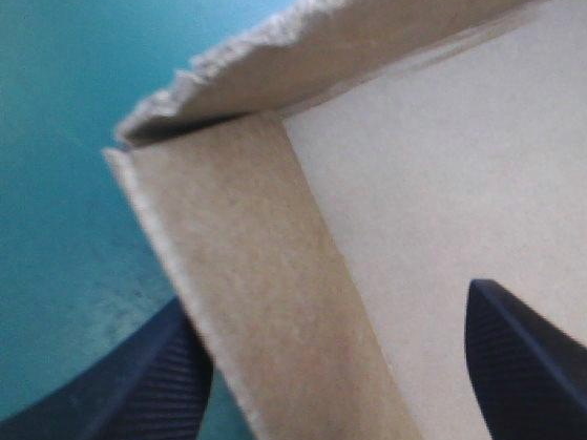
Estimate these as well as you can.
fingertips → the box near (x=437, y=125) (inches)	3.8
